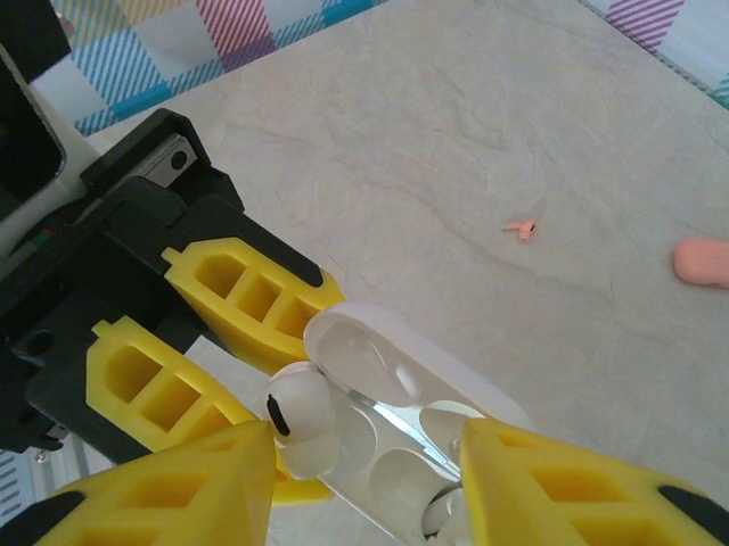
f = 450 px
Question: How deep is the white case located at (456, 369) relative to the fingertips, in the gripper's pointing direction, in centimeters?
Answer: It's 0.6 cm.

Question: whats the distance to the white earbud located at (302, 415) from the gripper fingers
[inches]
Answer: I'd put it at 0.6 in.

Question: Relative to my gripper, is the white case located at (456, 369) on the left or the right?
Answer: Right!

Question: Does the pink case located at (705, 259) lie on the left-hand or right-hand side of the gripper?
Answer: Should be right.

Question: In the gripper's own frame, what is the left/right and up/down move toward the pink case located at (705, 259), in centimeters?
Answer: To line the gripper up with the pink case located at (705, 259) in its own frame, it should move 31.5 cm right and 9.5 cm down.

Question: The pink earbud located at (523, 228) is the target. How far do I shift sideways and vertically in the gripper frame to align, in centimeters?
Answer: Aligning the claw with the pink earbud located at (523, 228) in the gripper frame takes 16.2 cm right and 8.4 cm down.

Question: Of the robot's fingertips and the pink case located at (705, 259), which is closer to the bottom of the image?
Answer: The robot's fingertips are nearer the bottom of the image than the pink case located at (705, 259).

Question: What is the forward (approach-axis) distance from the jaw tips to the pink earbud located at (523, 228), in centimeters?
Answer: Around 35.8 cm forward.

